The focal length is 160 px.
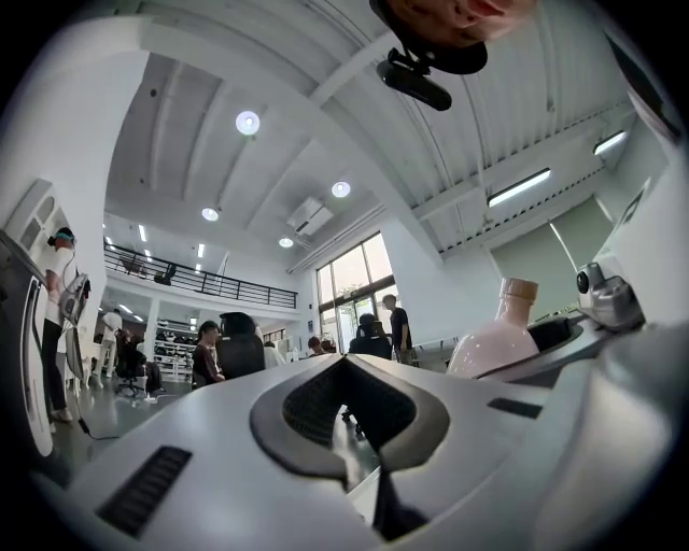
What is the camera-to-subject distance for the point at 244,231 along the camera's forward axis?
20.225ft

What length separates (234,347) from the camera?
93.1 cm

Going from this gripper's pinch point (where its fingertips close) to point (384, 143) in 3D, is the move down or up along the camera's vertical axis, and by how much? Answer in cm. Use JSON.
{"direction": "up", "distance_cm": 141.2}

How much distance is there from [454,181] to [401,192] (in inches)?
33.28

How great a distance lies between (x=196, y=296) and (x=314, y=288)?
174.01 inches

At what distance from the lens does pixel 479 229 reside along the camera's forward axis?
2.798m

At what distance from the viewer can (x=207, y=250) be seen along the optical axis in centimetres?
538.3

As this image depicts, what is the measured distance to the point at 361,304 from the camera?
208.03 inches

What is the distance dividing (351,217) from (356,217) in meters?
0.266

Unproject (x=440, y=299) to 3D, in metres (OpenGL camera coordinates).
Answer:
(2.228, -0.564, -3.390)

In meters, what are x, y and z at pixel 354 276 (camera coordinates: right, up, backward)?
(0.389, -0.030, -5.743)

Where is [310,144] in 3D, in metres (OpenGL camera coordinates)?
(-0.899, 3.552, -3.673)

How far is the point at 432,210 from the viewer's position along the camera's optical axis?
6.769 ft

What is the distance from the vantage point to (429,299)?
357.7 centimetres

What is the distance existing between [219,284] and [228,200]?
10.274 feet

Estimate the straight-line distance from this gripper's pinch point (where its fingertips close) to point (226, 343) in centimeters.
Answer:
122.5

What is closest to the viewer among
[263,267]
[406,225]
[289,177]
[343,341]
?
[406,225]

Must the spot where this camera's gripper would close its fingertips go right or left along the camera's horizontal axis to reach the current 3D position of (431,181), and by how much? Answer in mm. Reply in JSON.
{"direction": "right", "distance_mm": 1139}

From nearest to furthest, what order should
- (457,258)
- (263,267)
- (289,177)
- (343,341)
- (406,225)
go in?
(406,225)
(457,258)
(289,177)
(343,341)
(263,267)

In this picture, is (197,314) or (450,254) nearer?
(450,254)

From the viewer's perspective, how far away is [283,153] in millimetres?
3933

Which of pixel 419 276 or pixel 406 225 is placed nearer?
pixel 406 225

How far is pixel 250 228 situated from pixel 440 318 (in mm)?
7266

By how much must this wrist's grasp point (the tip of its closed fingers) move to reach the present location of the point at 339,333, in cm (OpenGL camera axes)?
(-15.2, -197.8, -538.9)

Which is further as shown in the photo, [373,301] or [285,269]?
[285,269]

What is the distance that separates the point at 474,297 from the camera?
292.6 centimetres

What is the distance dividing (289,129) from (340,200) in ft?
9.270
